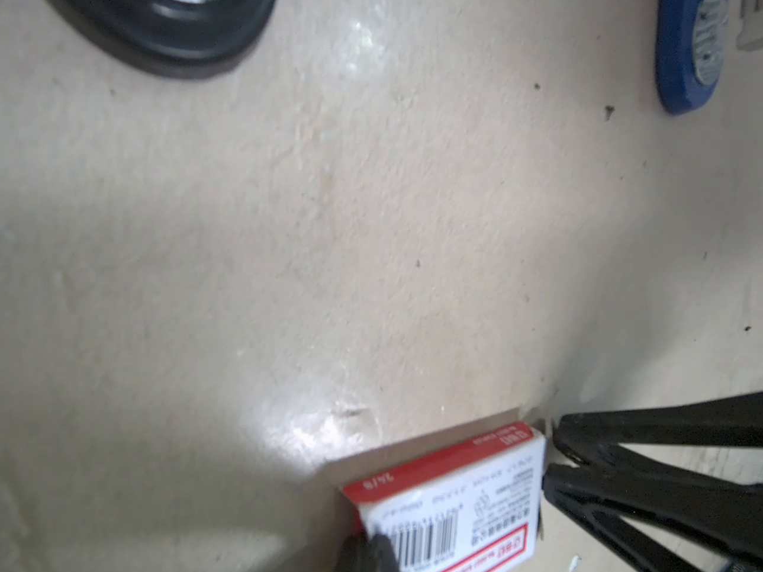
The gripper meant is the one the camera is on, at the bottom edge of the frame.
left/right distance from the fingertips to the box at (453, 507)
0.024 m right
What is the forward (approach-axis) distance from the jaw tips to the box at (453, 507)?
0.013 m
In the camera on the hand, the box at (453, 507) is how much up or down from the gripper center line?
0.002 m up
